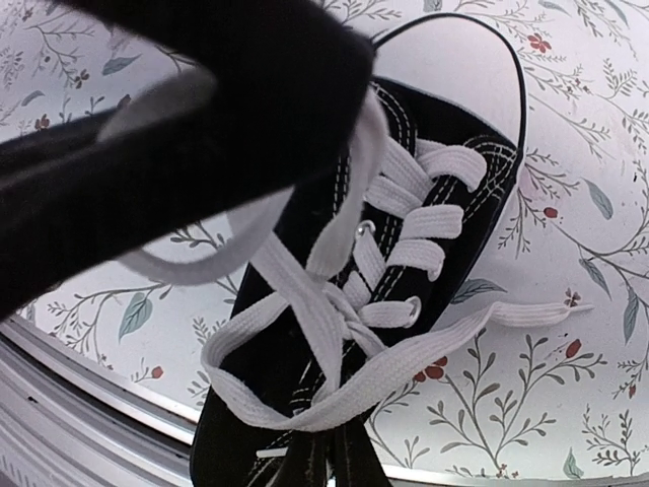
[request] delta depth pixel (538,396) vs pixel (502,167)?
[reply] 30 mm
[request] Depth to pixel (145,71), please.
[reply] 172 mm
[request] How far do you reckon pixel (502,167) is from pixel (145,71)?
[reply] 197 mm
[request] If you measured from the camera, how much farther would pixel (587,320) be than pixel (274,397)?
[reply] 32 mm
[request] Where along the depth axis is pixel (485,288), counting from the camera?
[reply] 147 mm
[request] depth from camera for pixel (97,82)
[reply] 176 mm
